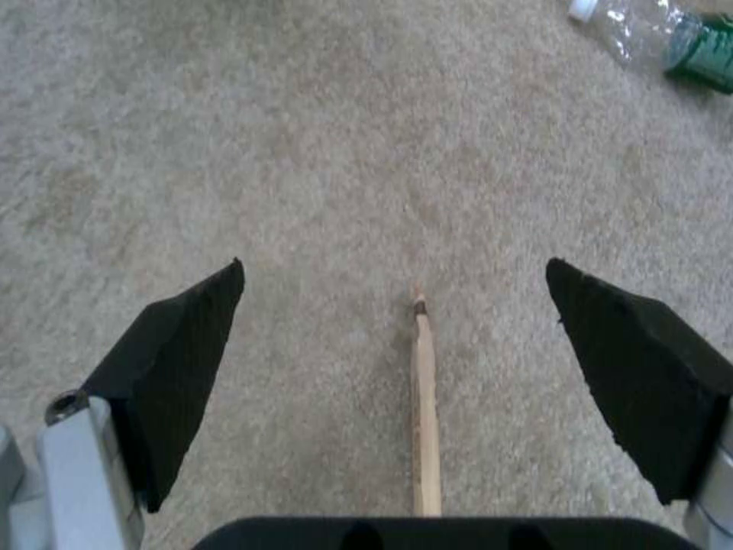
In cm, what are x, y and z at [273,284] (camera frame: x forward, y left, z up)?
(21.0, 5.3, -0.3)

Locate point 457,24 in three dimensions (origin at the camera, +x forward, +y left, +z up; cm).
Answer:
(31.1, -7.7, 16.0)

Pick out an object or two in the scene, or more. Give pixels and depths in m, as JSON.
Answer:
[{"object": "stick", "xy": [424, 413], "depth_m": 0.185}, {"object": "bottle", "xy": [663, 37], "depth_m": 0.324}]

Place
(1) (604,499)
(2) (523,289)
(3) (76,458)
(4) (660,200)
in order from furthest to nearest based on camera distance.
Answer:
(4) (660,200)
(2) (523,289)
(1) (604,499)
(3) (76,458)

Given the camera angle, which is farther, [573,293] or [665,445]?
[573,293]

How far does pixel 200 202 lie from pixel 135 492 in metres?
0.172

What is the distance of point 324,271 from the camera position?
0.712ft

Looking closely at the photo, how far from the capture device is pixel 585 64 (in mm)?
312

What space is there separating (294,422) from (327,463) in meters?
0.022

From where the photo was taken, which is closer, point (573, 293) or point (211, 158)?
point (573, 293)

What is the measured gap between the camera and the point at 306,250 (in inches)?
8.68

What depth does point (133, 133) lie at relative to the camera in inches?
9.19

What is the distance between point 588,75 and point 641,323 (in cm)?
29.1

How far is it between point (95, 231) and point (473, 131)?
247mm

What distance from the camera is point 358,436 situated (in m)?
0.187

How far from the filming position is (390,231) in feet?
0.759

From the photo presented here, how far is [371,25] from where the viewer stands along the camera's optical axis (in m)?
0.297

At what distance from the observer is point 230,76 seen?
0.260m
